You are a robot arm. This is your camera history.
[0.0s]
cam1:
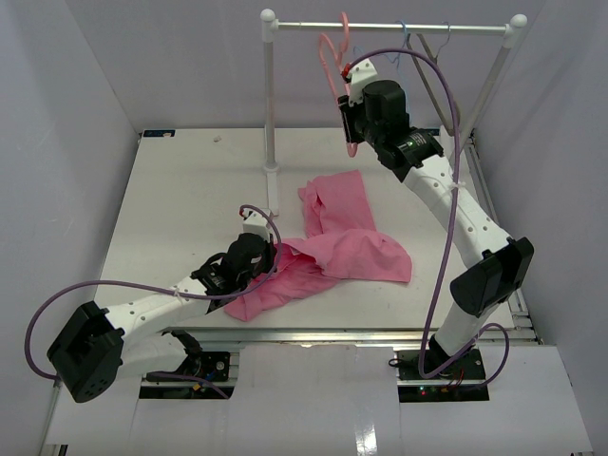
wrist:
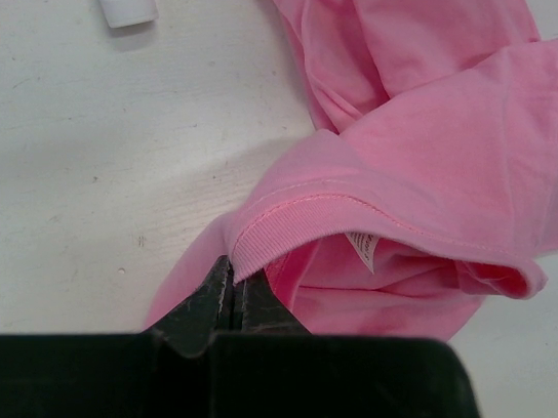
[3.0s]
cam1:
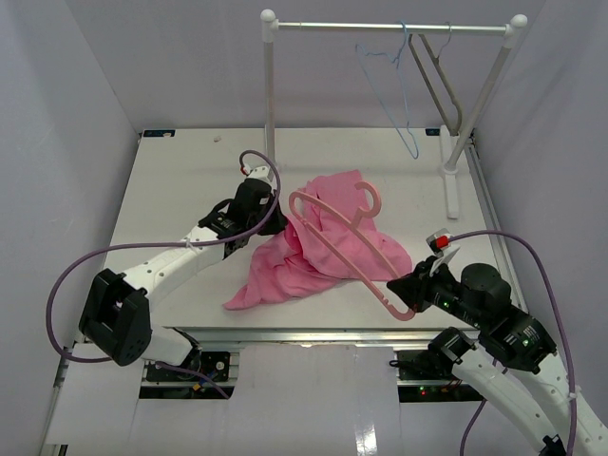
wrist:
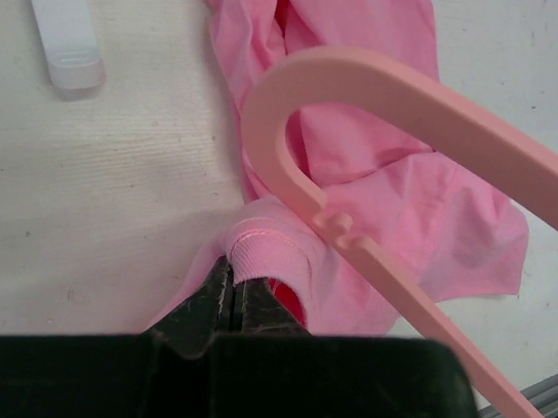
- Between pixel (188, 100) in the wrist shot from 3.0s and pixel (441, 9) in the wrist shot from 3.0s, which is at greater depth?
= pixel (441, 9) in the wrist shot from 3.0s
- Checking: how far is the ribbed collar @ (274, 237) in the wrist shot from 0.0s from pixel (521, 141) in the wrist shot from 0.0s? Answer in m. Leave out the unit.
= 0.198
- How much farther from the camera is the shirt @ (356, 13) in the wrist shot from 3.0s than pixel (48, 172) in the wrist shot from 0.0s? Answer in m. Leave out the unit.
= 0.050
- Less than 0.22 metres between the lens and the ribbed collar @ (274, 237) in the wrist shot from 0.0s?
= yes
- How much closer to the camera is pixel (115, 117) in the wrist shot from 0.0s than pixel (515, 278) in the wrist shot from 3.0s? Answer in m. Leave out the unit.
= 0.163
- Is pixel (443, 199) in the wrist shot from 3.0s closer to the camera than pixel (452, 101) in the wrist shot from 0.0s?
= no
